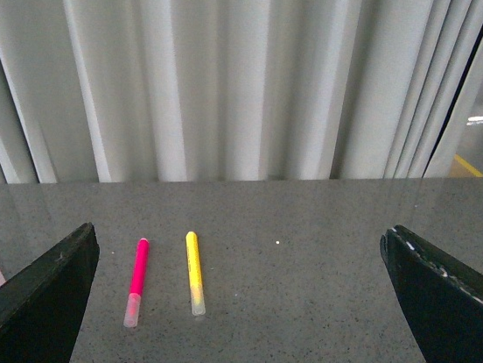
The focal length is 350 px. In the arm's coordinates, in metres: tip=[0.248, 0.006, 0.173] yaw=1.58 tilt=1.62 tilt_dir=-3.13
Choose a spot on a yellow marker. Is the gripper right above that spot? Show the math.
Yellow marker: pixel (194, 273)
Going straight down, the gripper lands: below the image
Gap right in the image ≈ -0.032 m
Gap up in the image ≈ 0.256 m
Image right, in the arm's axes = (cos(yaw), sin(yaw)) = (cos(1.58), sin(1.58)) = (-0.009, 1.000)
Image up, in the arm's axes = (-sin(yaw), cos(yaw)) = (-1.000, -0.009)
Move = gap right × image right + gap up × image up = -0.032 × (-0.009, 1.000) + 0.256 × (-1.000, -0.009) = (-0.256, -0.034) m
Goal = tip + move = (0.248, 0.006) + (-0.256, -0.034) = (-0.008, -0.028) m
Length of the move = √((-0.256)² + (-0.034)²) = 0.258 m
Lined up (within 0.02 m)? 0.258 ≥ 0.02, so no
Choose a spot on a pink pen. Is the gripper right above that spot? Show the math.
Pink pen: pixel (136, 288)
Going straight down, the gripper lands: below the image
Gap right in the image ≈ -0.103 m
Gap up in the image ≈ 0.231 m
Image right, in the arm's axes = (cos(yaw), sin(yaw)) = (cos(1.58), sin(1.58)) = (-0.009, 1.000)
Image up, in the arm's axes = (-sin(yaw), cos(yaw)) = (-1.000, -0.009)
Move = gap right × image right + gap up × image up = -0.103 × (-0.009, 1.000) + 0.231 × (-1.000, -0.009) = (-0.230, -0.105) m
Goal = tip + move = (0.248, 0.006) + (-0.230, -0.105) = (0.018, -0.099) m
Length of the move = √((-0.230)² + (-0.105)²) = 0.253 m
Lined up (within 0.02 m)? 0.253 ≥ 0.02, so no
